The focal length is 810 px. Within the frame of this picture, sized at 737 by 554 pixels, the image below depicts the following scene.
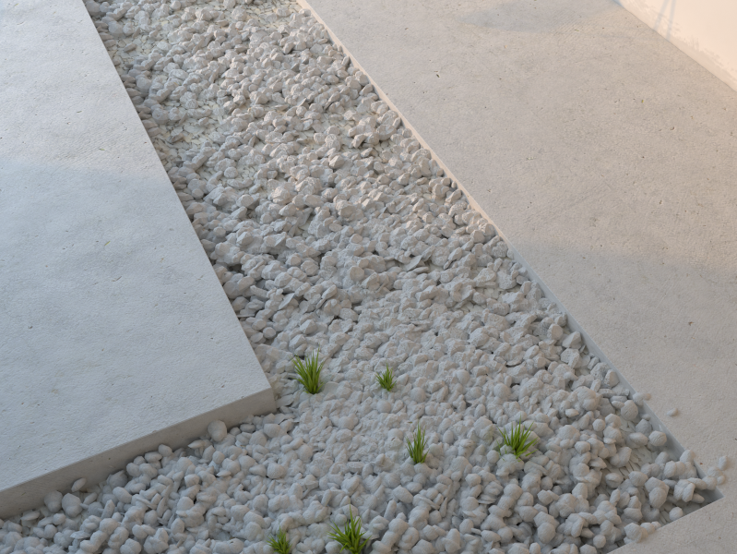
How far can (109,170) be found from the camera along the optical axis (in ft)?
8.60

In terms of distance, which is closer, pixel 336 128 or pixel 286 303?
pixel 286 303

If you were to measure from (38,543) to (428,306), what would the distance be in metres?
1.17

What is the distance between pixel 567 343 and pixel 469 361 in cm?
28

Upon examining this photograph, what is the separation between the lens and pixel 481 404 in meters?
2.04

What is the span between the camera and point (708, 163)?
264 centimetres

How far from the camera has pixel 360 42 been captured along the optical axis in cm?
321

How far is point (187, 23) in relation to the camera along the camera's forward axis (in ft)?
11.3

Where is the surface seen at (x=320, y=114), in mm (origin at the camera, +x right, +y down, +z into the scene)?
(-172, -575, 2973)

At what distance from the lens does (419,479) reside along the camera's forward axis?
1.88m

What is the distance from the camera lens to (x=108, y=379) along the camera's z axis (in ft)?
6.69

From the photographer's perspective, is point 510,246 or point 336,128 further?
point 336,128

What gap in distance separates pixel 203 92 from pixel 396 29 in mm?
791

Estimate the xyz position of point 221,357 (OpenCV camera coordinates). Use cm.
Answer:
(-38, 21, 208)

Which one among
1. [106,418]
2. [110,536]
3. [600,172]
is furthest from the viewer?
[600,172]

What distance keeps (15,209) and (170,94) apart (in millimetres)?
809

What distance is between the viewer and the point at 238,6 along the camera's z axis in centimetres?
349

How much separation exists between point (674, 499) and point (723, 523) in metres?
0.12

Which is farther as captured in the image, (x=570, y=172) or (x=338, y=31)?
(x=338, y=31)

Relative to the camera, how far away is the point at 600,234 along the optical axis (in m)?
2.43

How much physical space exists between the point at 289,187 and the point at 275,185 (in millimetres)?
45

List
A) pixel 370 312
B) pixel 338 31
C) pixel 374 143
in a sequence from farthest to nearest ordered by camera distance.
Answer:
1. pixel 338 31
2. pixel 374 143
3. pixel 370 312

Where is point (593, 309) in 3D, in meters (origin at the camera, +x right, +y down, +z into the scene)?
(0.61, 0.09, 2.23)
